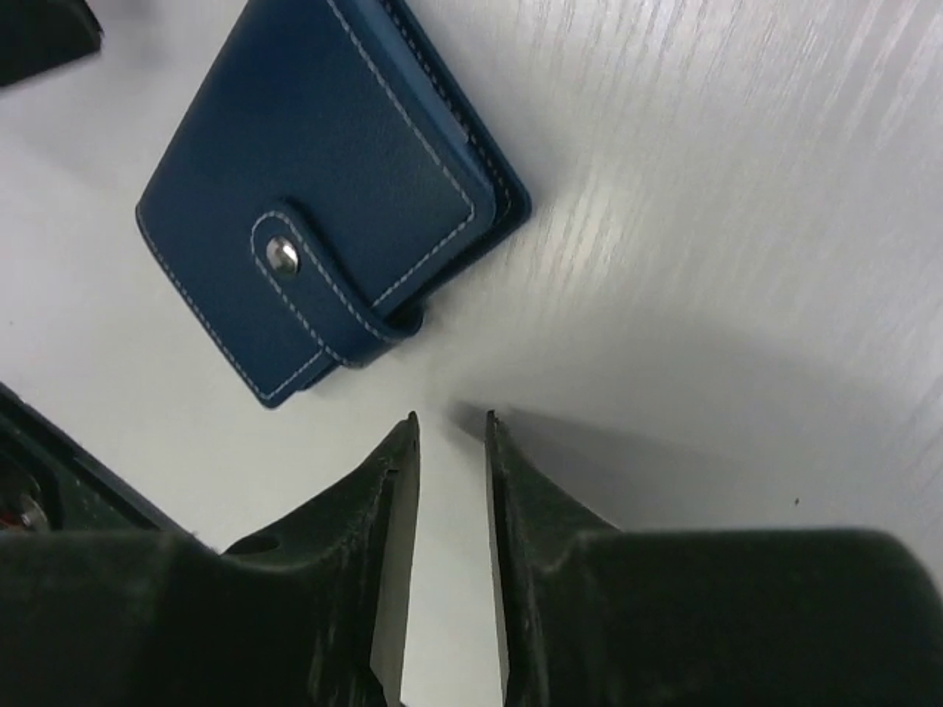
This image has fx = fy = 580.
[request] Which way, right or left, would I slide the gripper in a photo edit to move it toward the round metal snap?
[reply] left
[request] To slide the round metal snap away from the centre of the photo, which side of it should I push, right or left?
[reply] right
